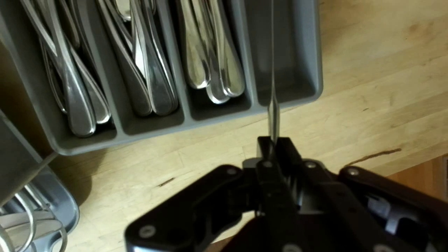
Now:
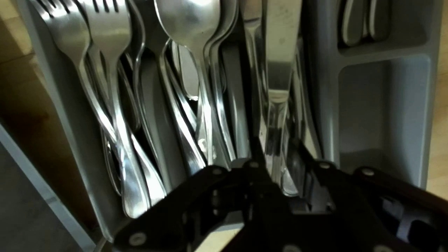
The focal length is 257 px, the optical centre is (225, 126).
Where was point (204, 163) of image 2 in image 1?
[143, 82]
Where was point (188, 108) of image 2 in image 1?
[124, 29]
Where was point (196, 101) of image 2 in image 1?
[130, 21]
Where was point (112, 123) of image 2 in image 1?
[52, 38]
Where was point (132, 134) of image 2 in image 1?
[72, 49]
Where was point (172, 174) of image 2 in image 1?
[115, 91]
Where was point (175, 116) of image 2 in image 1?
[112, 36]
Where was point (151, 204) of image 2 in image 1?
[97, 120]
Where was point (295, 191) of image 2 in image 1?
[223, 99]
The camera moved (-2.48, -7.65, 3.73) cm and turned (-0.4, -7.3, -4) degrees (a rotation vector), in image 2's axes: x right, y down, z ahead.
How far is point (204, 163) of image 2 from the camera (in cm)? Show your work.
Match in image 1: (143, 82)
Lens distortion: small
Corrected for the turn = (143, 82) rotated by (0.4, 7.3, 4) degrees = (181, 77)
Disparity in y = 77 − 163 = -86 px
Pixels from centre = 77 − 126 = -49 px
Depth = (focal length × move down − pixels from centre × move ahead) / disparity = (257 × (-7.65) − (-49) × 3.73) / (-86) = (-1966.05 − (-182.77)) / (-86) = -1783.28 / (-86) = 20.7 cm
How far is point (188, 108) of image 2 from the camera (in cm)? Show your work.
Match in image 1: (124, 29)
Lens distortion: small
Corrected for the turn = (124, 29) rotated by (0.4, 7.3, 4) degrees = (167, 25)
Disparity in y = 25 − 108 = -83 px
Pixels from centre = 25 − 126 = -101 px
Depth = (focal length × move down − pixels from centre × move ahead) / disparity = (257 × (-7.65) − (-101) × 3.73) / (-83) = (-1966.05 − (-376.73)) / (-83) = -1589.32 / (-83) = 19.1 cm
